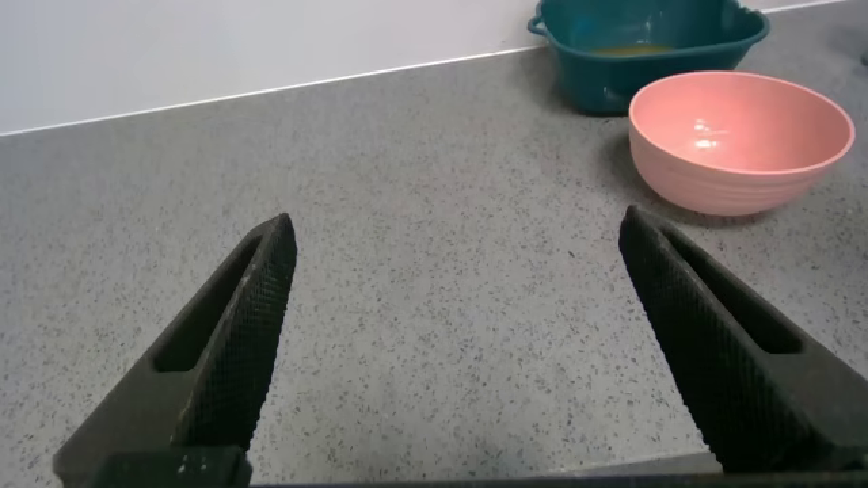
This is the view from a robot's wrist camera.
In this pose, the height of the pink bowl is 6.7 cm.
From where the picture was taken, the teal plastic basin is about 56.7 cm away.
